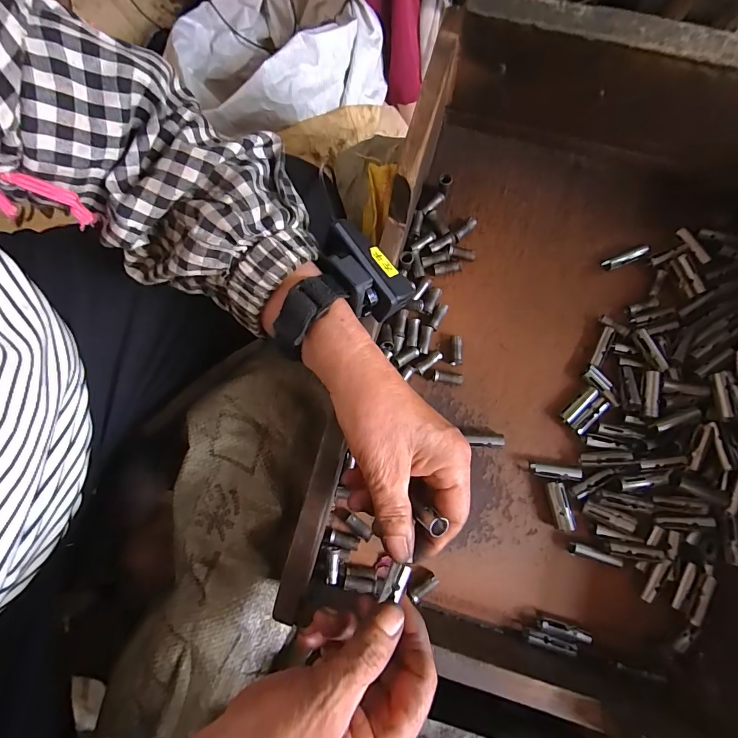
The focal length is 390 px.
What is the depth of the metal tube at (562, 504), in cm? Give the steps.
Edge pixels: (553, 481), (568, 533)
True span ~ 4.3 cm
Apparent span = sqrt((568 - 553)**2 + (533 - 481)**2) = 54 px
Depth = focal length * true span / apparent span = 390 * 4.3 / 54 = 31.1 cm
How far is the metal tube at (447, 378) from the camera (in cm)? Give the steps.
Edge pixels: (433, 375), (463, 380)
True span ~ 2.6 cm
Apparent span = sqrt((463 - 433)**2 + (380 - 375)**2) = 30 px
Depth = focal length * true span / apparent span = 390 * 2.6 / 30 = 33.8 cm
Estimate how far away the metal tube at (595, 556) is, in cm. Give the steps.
Edge pixels: (568, 545), (623, 563)
True span ~ 4.5 cm
Apparent span = sqrt((623 - 568)**2 + (563 - 545)**2) = 58 px
Depth = focal length * true span / apparent span = 390 * 4.5 / 58 = 30.3 cm
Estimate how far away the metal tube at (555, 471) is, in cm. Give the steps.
Edge pixels: (528, 468), (583, 475)
True span ~ 4.4 cm
Apparent span = sqrt((583 - 528)**2 + (475 - 468)**2) = 55 px
Depth = focal length * true span / apparent span = 390 * 4.4 / 55 = 31.2 cm
